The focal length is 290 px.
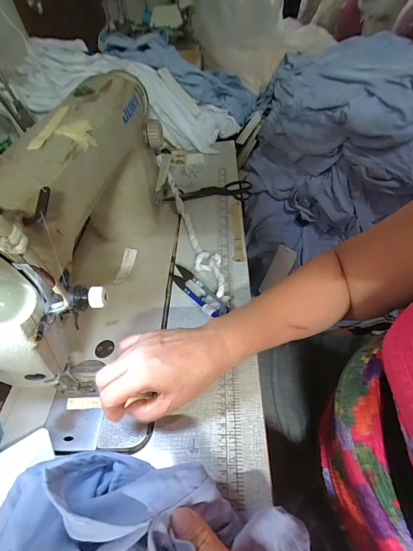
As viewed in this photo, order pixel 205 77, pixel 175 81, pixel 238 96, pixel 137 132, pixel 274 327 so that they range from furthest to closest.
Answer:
pixel 238 96 > pixel 205 77 > pixel 175 81 > pixel 137 132 > pixel 274 327

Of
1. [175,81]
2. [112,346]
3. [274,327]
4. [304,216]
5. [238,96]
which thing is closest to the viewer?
[274,327]

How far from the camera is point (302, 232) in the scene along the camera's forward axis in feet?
1.983

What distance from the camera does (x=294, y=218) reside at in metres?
0.611

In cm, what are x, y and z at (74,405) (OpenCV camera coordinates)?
(-14.7, 14.4, 32.4)

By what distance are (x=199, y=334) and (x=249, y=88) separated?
0.945 meters

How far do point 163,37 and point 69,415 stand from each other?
0.818m

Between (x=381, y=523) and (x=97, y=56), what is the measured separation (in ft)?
2.853

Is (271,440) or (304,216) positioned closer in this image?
(271,440)

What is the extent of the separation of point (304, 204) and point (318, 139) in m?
0.126

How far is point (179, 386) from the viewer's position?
25.4 centimetres

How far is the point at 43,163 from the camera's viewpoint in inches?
9.95

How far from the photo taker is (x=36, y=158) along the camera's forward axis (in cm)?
25.5

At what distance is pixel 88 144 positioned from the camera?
0.305 m

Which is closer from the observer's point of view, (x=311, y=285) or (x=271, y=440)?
(x=311, y=285)

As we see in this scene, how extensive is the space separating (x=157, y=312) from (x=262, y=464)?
214 millimetres

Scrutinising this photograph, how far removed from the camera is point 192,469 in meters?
0.229

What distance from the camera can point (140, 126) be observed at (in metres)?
0.468

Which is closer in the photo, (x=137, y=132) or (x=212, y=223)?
(x=137, y=132)

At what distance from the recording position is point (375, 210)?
550mm

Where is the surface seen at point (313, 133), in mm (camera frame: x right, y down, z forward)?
(214, -283, 584)

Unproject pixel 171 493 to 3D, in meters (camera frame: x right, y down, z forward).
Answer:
(-0.025, 0.156, 0.210)

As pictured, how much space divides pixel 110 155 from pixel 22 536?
1.210 feet
